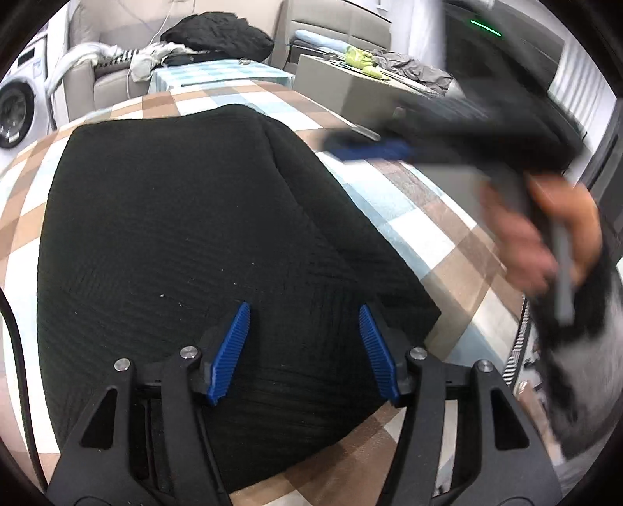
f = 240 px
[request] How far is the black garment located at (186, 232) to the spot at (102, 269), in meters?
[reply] It comes to 0.072 meters.
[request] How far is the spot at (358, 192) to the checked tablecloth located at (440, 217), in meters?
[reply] It comes to 0.120 meters.
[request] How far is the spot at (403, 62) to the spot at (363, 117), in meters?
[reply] It comes to 2.443 meters.
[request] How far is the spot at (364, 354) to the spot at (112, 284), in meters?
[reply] It comes to 0.171 meters.
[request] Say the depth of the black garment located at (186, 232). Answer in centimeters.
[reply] The camera is 16.3 centimeters from the black garment located at (186, 232).
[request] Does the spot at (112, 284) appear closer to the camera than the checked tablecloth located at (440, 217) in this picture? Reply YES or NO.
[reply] YES
